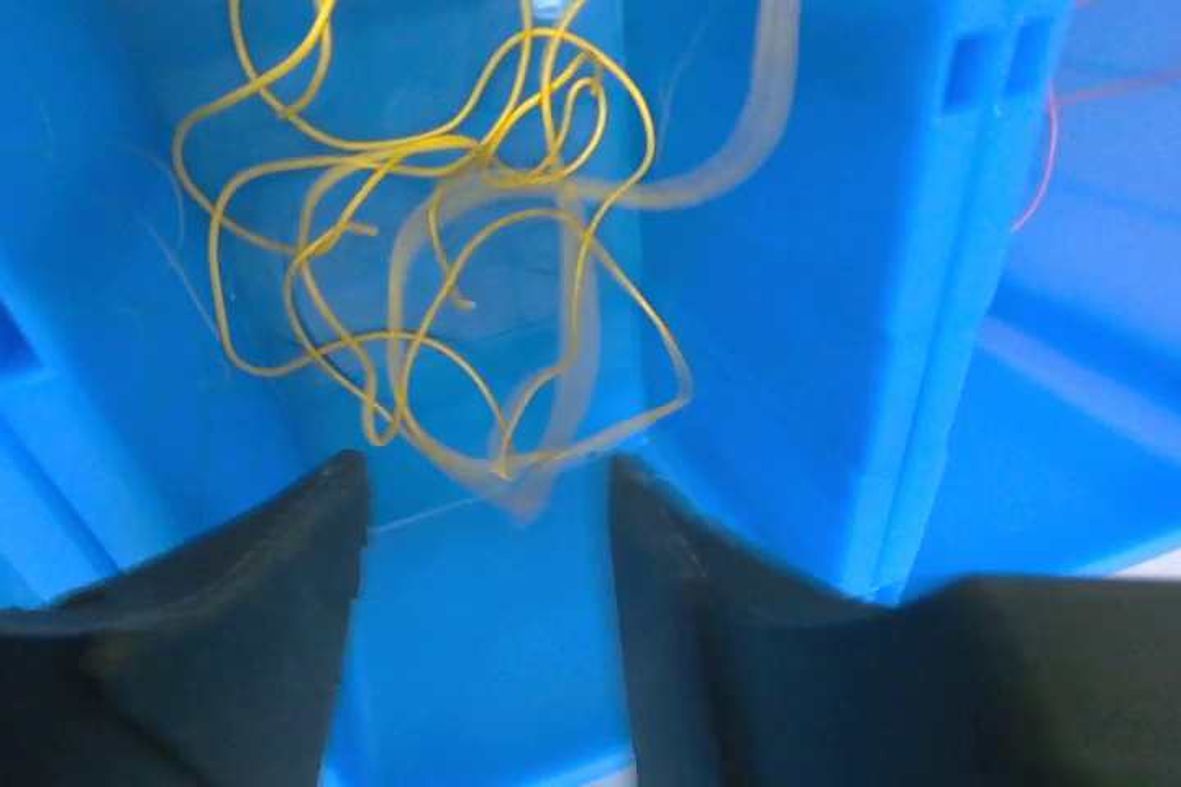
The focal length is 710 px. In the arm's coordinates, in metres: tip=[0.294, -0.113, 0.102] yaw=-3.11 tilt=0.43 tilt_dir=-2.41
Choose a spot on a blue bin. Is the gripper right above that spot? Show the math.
Blue bin: pixel (50, 435)
Spot straight below the gripper: (394, 296)
Offset right in the picture ≈ -0.064 m
Offset up in the picture ≈ 0.041 m, after correcting for the viewing angle (in raw pixels, the point is below the landing spot)
Picture right, in the arm's axes = (cos(yaw), sin(yaw)) = (cos(-3.11), sin(-3.11)) = (-1.000, -0.032)
Picture up, in the arm's axes = (-sin(yaw), cos(yaw)) = (0.032, -1.000)
Move = offset right × picture right + offset up × picture up = -0.064 × (-1.000, -0.032) + 0.041 × (0.032, -1.000) = (0.065, -0.039) m
Goal = tip + move = (0.294, -0.113) + (0.065, -0.039) = (0.359, -0.152) m
Distance to move = √(0.065² + (-0.039)²) = 0.076 m
Lined up (within 0.02 m)? 0.076 ≥ 0.02, so no
